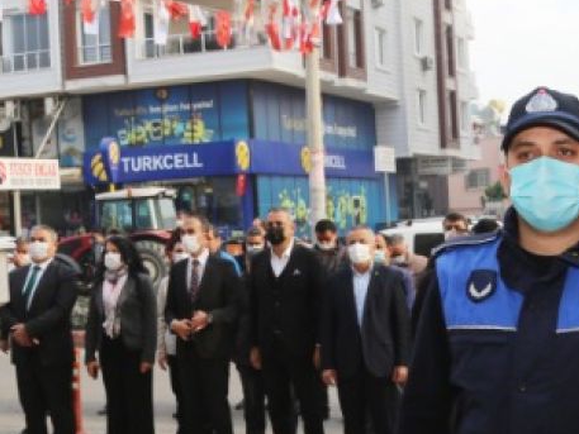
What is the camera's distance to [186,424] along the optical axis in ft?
34.4

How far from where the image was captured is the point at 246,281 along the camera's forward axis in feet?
32.4

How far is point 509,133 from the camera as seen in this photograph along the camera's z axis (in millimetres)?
2999

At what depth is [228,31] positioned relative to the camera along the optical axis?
20.5m

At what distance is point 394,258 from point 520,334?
858 centimetres

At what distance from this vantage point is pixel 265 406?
37.9 feet

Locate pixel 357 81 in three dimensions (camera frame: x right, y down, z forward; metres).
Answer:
(2.19, -4.34, 39.81)

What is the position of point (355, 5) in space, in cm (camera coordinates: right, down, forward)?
(213, -686, 4034)

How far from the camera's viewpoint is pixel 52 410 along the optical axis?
31.7 ft

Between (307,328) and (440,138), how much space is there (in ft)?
134

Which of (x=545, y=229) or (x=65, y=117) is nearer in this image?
(x=545, y=229)

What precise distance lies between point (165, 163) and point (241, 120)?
247 centimetres

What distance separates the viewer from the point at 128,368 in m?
9.56

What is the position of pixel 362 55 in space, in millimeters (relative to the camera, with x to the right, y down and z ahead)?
(2398, -5308, 40684)

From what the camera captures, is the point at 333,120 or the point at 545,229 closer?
the point at 545,229

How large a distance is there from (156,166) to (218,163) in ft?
6.29

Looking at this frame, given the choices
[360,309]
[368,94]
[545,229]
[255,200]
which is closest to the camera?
[545,229]

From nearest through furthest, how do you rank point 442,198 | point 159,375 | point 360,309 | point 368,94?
point 360,309 < point 159,375 < point 368,94 < point 442,198

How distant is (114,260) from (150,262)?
1148 cm

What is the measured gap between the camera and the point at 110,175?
3390 centimetres

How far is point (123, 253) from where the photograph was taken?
991 centimetres

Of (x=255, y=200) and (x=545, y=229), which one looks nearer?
(x=545, y=229)

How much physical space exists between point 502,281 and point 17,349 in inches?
303
